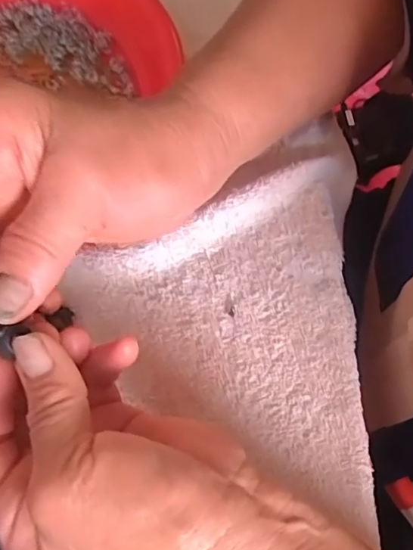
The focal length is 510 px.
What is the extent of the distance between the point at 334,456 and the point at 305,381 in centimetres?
4.3

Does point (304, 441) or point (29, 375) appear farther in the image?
point (304, 441)

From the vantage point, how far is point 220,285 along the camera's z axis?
0.305m

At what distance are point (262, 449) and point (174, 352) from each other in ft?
0.243

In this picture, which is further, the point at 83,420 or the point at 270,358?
the point at 270,358

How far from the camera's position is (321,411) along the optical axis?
0.261 metres

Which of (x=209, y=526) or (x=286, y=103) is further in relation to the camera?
(x=286, y=103)

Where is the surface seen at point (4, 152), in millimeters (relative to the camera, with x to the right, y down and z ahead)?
(-68, -40, 205)

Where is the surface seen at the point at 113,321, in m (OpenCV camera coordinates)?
(-0.051, 0.030, 0.307)

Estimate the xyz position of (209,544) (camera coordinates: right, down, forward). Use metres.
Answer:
(0.000, 0.095, 0.168)

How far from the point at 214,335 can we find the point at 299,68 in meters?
0.146

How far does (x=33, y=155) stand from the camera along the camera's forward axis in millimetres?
208

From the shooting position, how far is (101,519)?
0.169m

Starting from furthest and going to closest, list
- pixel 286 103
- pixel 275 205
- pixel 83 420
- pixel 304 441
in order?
pixel 275 205, pixel 286 103, pixel 304 441, pixel 83 420

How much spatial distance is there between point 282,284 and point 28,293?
0.141m

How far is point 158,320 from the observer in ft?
0.992

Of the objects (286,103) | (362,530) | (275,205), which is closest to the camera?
(362,530)

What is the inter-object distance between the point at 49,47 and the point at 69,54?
0.50 inches

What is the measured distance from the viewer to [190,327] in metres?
0.297

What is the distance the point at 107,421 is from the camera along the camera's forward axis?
0.232 meters

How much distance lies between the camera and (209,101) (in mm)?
249

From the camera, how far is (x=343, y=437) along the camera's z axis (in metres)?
0.253

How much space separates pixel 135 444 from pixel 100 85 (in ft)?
0.873
